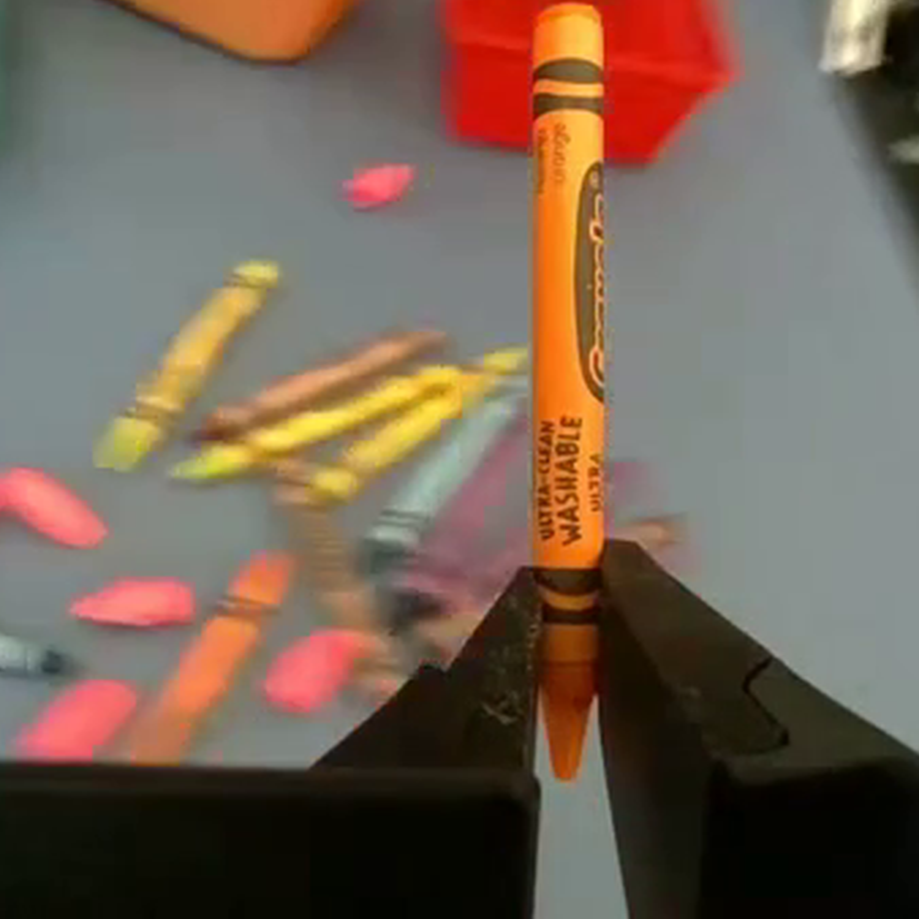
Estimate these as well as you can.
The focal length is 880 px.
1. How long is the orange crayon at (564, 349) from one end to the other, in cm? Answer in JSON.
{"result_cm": 8.4}
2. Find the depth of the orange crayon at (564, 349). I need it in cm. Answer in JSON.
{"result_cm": 9.6}
